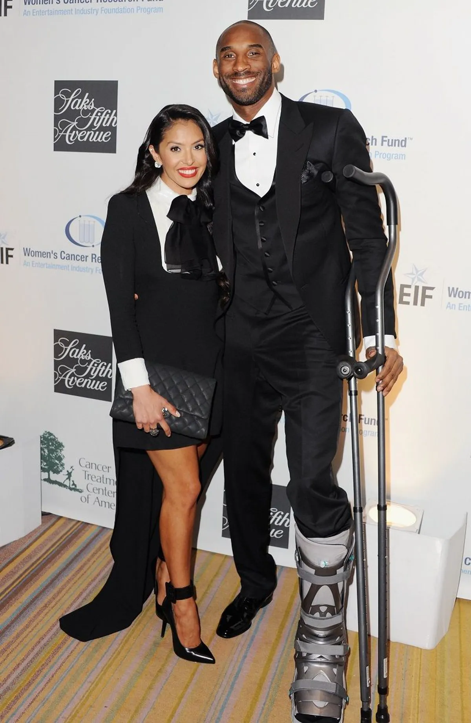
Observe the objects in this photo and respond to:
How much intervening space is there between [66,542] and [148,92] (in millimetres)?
1981

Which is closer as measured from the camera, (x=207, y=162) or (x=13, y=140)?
(x=207, y=162)

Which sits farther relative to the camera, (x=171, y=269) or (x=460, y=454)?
(x=460, y=454)

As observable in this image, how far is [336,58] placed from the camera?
8.46 feet

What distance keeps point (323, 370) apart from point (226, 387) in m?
0.38

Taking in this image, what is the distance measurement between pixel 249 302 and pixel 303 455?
1.71 feet

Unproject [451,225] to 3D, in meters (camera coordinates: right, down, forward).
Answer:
(0.78, -0.49, 2.59)

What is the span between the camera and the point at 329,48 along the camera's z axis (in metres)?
2.58

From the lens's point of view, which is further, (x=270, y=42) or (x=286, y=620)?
(x=286, y=620)

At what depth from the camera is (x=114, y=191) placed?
3.02 m

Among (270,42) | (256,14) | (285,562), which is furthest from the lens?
(285,562)

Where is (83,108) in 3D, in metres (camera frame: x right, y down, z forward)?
(-0.63, -1.05, 2.98)

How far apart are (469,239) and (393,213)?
2.36ft

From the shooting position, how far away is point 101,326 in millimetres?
3176

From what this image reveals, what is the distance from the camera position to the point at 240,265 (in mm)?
2320

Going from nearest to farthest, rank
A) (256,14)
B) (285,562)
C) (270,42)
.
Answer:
(270,42)
(256,14)
(285,562)

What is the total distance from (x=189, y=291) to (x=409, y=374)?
0.98 metres

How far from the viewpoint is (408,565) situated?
2557 millimetres

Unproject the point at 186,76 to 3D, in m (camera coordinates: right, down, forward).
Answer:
(-0.19, -1.10, 2.79)

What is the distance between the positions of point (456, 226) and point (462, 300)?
271 millimetres

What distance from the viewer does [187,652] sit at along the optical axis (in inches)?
98.3

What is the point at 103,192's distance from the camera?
9.94 ft

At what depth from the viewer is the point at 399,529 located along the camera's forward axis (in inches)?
101
